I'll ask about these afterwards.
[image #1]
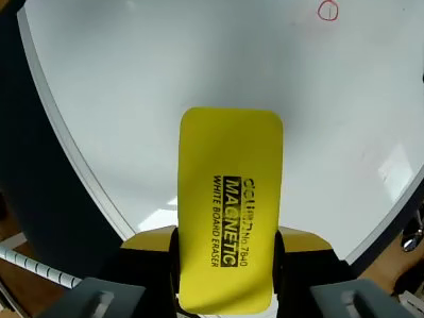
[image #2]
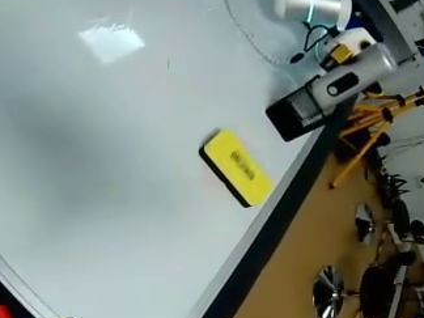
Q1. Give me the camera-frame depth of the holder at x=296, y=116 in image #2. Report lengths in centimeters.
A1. 45.6 cm

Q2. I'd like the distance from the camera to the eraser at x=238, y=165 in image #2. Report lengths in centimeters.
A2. 37.4 cm

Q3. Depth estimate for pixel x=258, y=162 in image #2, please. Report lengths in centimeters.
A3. 43.2 cm

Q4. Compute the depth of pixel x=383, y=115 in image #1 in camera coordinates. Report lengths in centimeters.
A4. 21.3 cm

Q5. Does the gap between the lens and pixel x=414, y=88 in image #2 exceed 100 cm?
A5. yes

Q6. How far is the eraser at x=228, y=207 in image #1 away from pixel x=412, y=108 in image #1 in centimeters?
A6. 31.1 cm

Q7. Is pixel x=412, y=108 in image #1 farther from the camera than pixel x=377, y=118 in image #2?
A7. no

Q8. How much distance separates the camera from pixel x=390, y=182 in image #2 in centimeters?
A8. 241.6 cm

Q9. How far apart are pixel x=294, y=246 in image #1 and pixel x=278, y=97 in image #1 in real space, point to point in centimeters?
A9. 16.1 cm

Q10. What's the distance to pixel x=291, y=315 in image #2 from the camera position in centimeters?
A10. 132.6 cm

